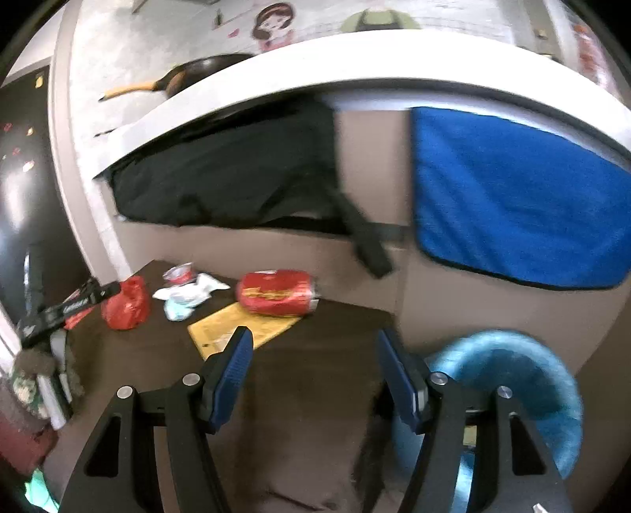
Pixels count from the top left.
Where along the depth axis is point (335, 337), counting from the camera? Say it as you would aloud.
Thirty centimetres
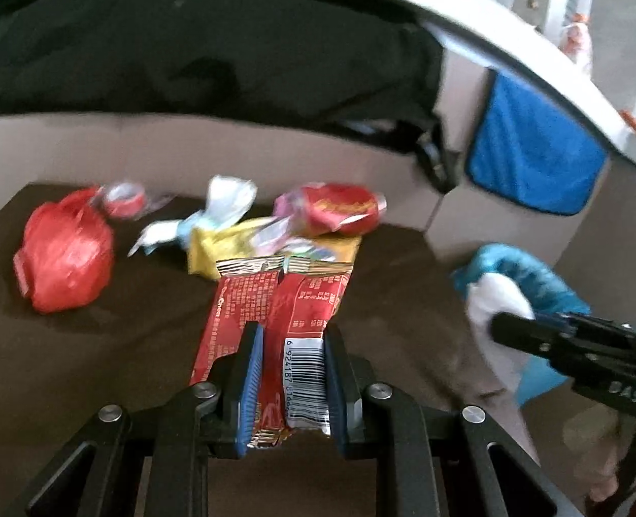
Where along the depth axis is point (512, 335), counting from the camera? Say it as you would aloud.
Fifteen centimetres
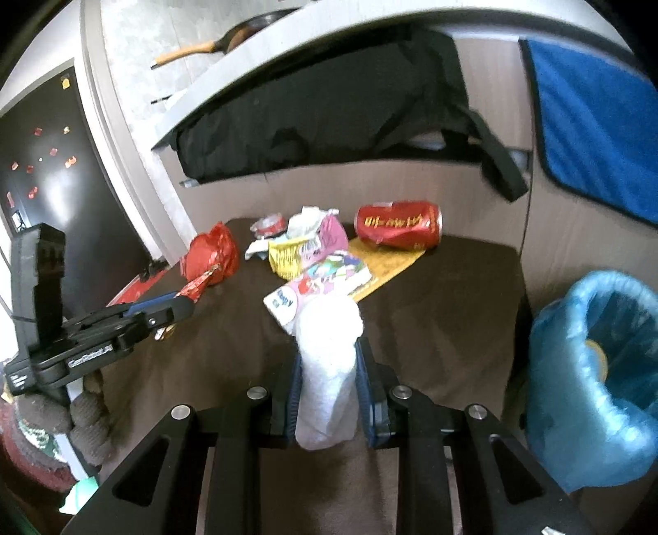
Where along the depth axis is point (358, 434), counting from the camera? Say it as you would aloud.
Sixteen centimetres
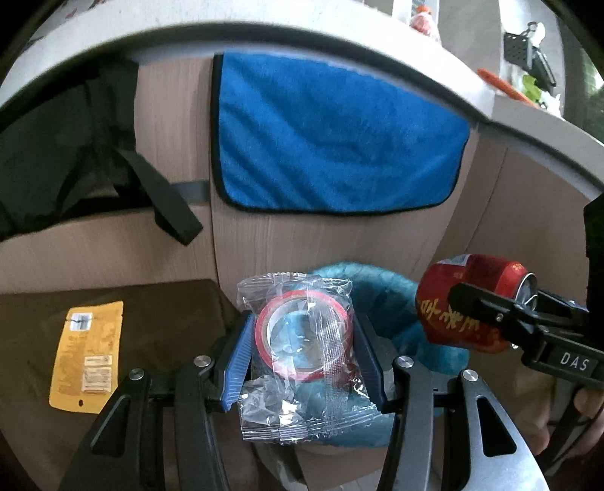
Where along the depth axis is point (331, 349), counting from the camera? Say it as you would aloud.
Eleven centimetres
